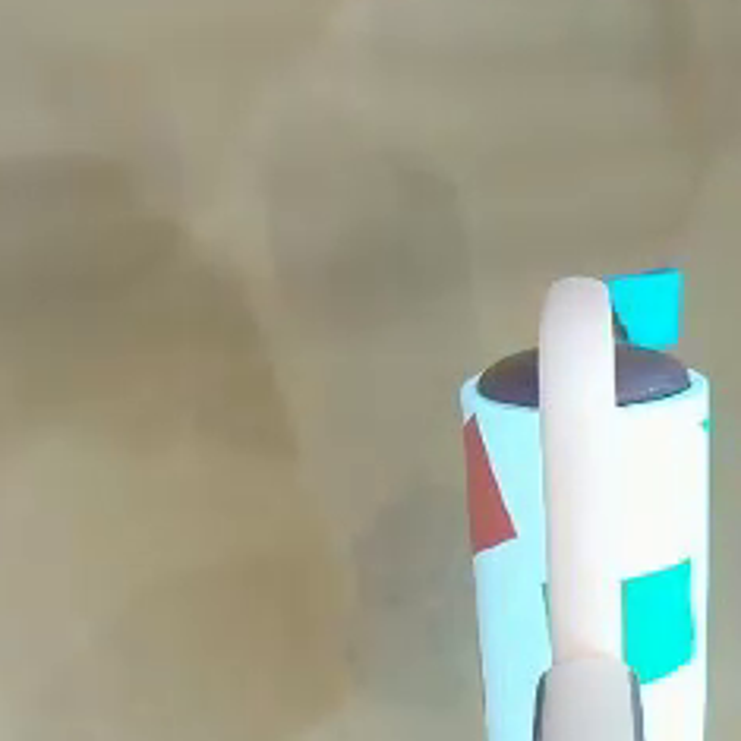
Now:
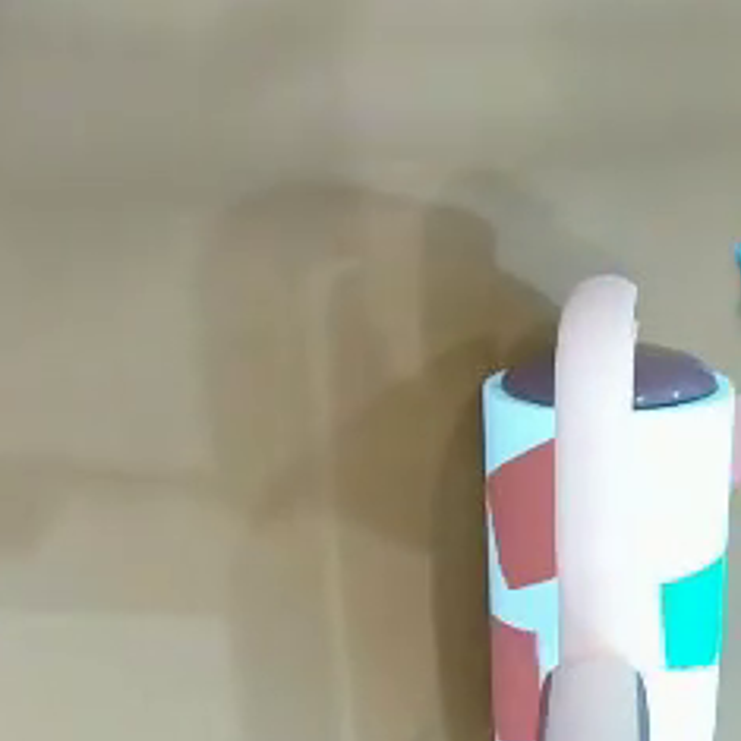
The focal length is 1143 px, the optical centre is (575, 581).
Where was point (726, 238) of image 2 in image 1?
[590, 276]
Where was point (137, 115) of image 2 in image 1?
[95, 228]
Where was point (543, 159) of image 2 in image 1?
[422, 229]
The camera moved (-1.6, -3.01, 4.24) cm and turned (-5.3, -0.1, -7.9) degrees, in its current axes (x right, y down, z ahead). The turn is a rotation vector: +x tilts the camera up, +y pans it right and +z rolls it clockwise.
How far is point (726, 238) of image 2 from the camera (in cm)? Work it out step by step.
Same point in image 1: (590, 276)
Lens distortion: too large to triangulate
Depth by eye ≈ 24.5 cm
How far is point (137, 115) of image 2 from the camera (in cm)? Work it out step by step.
Same point in image 1: (95, 228)
Lens distortion: too large to triangulate
Depth by eye ≈ 15.8 cm
